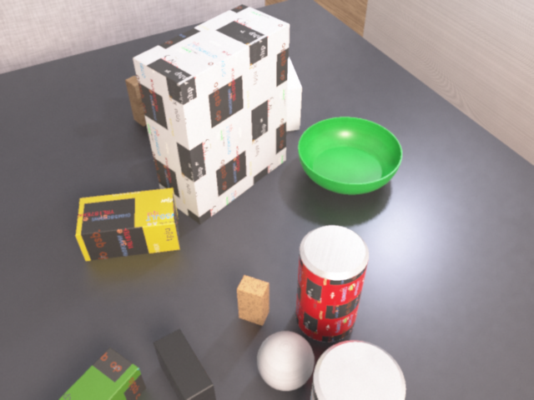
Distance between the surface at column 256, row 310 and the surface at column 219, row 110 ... 9 inches
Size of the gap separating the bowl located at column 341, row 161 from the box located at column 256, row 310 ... 7 inches
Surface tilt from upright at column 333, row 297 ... 0 degrees
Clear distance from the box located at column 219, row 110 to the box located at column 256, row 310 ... 5 inches
